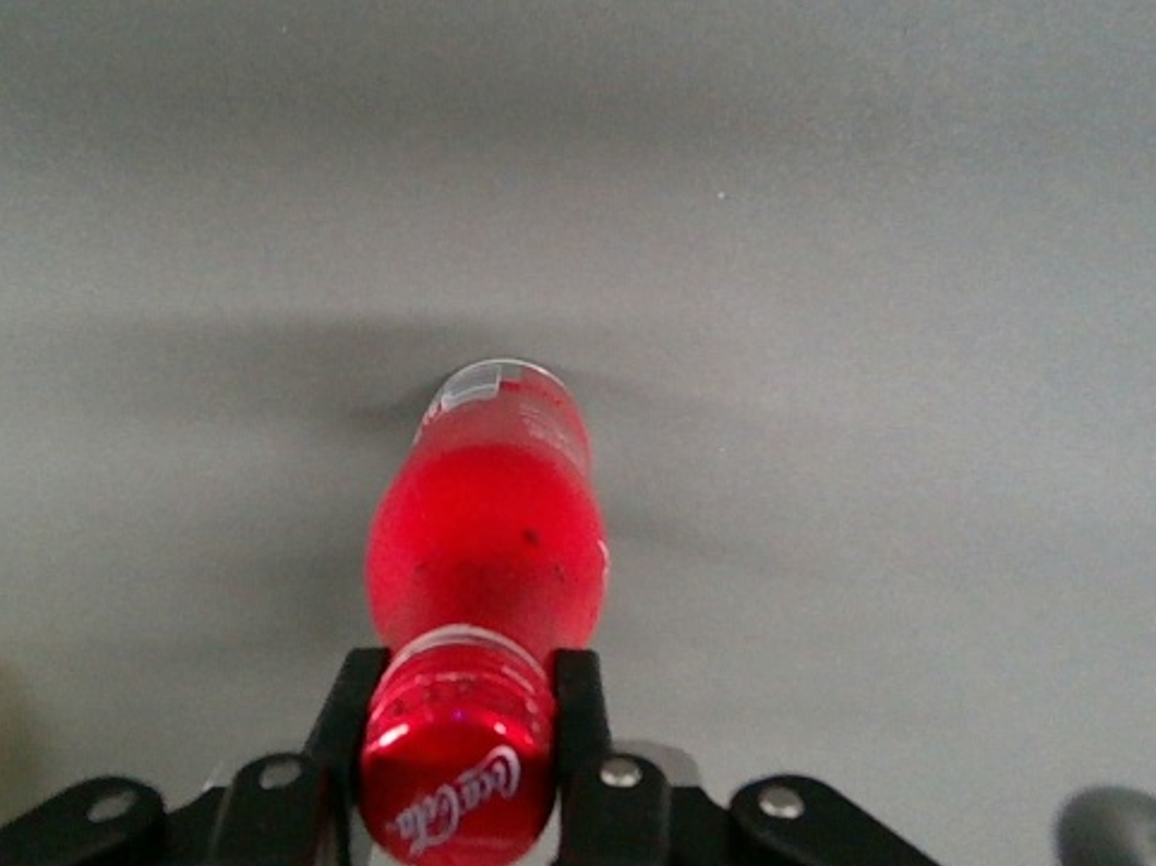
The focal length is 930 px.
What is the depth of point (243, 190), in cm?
28.4
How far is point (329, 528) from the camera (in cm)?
30.3
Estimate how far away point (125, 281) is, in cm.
29.0
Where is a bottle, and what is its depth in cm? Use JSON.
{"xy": [488, 540], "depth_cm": 16.6}
